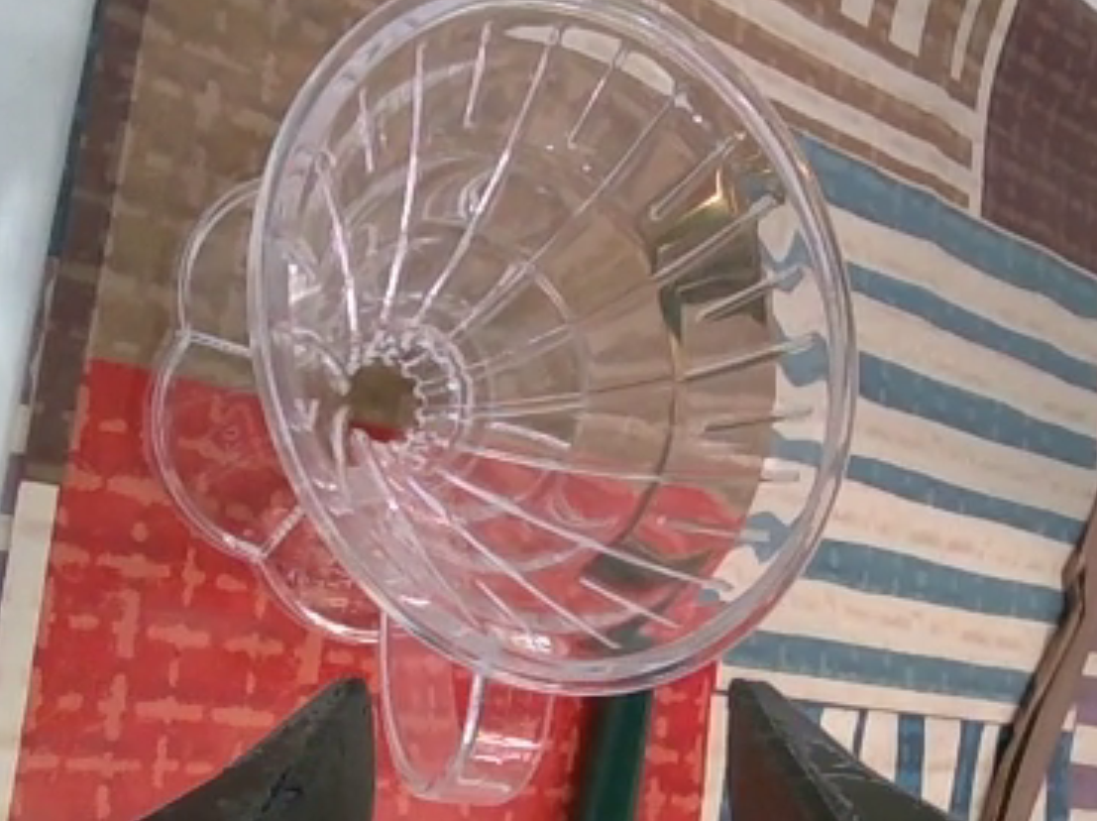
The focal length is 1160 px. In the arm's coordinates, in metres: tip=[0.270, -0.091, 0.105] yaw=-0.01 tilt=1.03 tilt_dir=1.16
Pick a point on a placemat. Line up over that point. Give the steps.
Placemat: pixel (1047, 200)
Where the gripper would land: (293, 679)
Gap right in the image ≈ 0.246 m
Gap up in the image ≈ 0.140 m
Image right, in the arm's axes = (cos(yaw), sin(yaw)) = (cos(-0.01), sin(-0.01)) = (1.000, -0.010)
Image up, in the arm's axes = (-sin(yaw), cos(yaw)) = (0.010, 1.000)
Move = gap right × image right + gap up × image up = 0.246 × (1.000, -0.010) + 0.140 × (0.010, 1.000) = (0.247, 0.138) m
Goal = tip + move = (0.270, -0.091) + (0.247, 0.138) = (0.517, 0.047) m
Distance to move = √(0.247² + 0.138²) = 0.283 m
Already lined up (within 0.02 m)? 0.283 ≥ 0.02, so no
